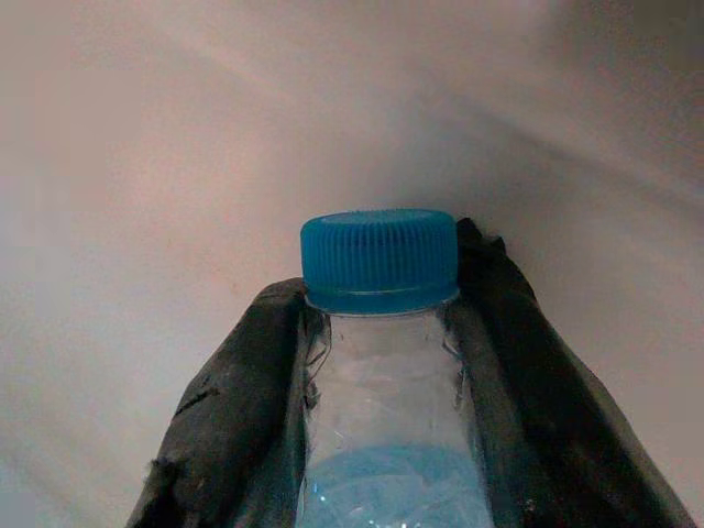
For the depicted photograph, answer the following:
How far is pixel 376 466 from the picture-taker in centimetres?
8.9

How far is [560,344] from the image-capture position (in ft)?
0.222

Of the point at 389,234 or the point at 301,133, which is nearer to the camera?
the point at 389,234

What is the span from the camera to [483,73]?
0.103m

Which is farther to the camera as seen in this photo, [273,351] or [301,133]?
[301,133]

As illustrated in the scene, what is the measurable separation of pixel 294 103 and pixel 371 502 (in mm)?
98

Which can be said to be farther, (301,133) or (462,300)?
(301,133)

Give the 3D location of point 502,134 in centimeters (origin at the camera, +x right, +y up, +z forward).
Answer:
(3.5, 2.9, 10.4)

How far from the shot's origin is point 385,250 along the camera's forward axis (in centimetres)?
7.5

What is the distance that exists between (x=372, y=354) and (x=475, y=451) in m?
0.024

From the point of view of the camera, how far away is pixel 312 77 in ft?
0.382

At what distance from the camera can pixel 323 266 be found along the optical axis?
0.261ft

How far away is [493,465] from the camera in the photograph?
6.3 centimetres

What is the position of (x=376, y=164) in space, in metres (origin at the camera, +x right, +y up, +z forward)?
(0.006, 0.025, 0.115)

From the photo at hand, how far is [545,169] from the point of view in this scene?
0.103 m

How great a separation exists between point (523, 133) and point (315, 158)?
0.053 metres

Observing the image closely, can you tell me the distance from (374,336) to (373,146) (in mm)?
55
